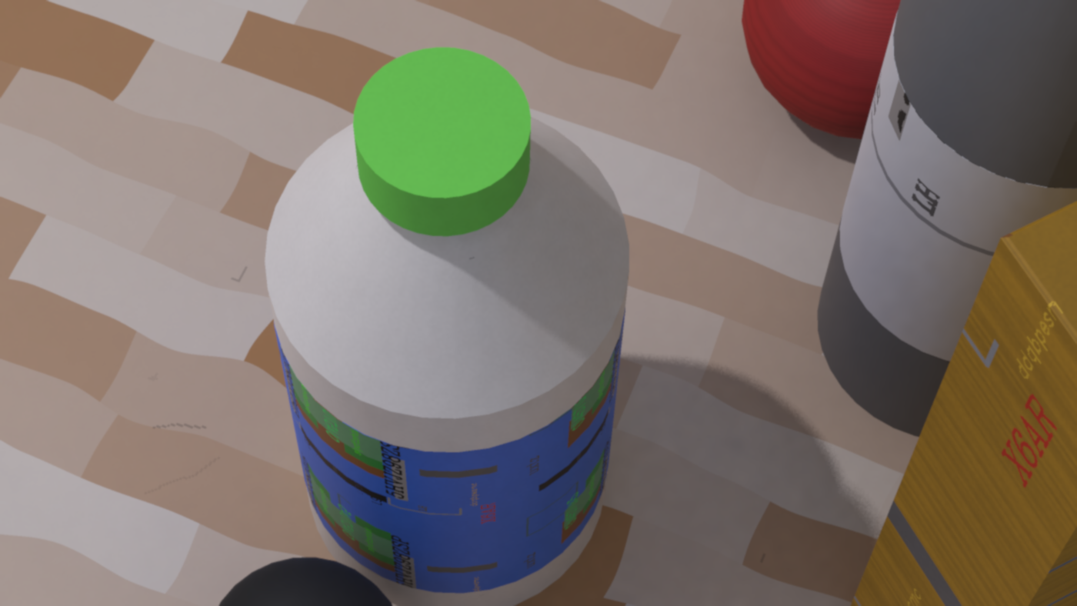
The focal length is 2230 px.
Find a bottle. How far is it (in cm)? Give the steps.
Position in the image: (451, 334)
Opposite edges: (275, 326), (623, 326)
Size in the image = 623 - 275 = 348 px
Actual size ≈ 6.5 cm
Distance = focal length · actual size / size in the image = 2230 · 6.5 / 348 = 41.7 cm
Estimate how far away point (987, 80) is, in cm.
39.4
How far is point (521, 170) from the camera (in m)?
0.376
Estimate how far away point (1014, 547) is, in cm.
38.5
